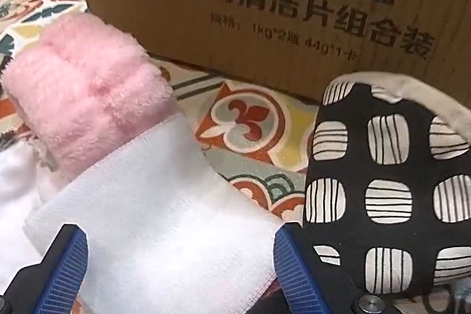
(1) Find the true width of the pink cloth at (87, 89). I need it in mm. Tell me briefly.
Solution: The pink cloth at (87, 89) has a width of 54 mm.
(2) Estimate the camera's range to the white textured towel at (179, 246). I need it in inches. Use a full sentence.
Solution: In camera coordinates, the white textured towel at (179, 246) has a depth of 5.3 in.
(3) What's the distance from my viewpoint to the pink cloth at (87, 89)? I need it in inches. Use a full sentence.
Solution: The camera sees the pink cloth at (87, 89) at a depth of 5.4 in.
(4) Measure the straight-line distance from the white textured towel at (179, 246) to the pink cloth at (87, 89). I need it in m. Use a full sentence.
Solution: The pink cloth at (87, 89) lies at a distance from the white textured towel at (179, 246) of about 0.067 m.
